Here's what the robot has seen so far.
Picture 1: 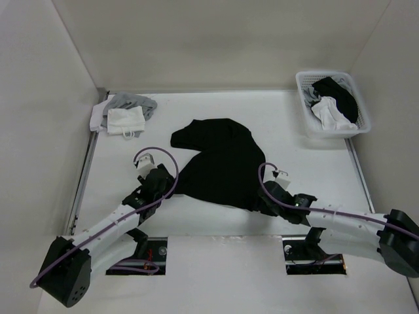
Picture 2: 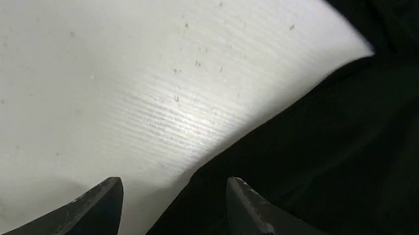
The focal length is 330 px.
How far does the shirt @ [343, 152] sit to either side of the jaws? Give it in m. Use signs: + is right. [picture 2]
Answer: 0.115
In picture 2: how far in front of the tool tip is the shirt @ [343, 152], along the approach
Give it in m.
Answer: 0.061
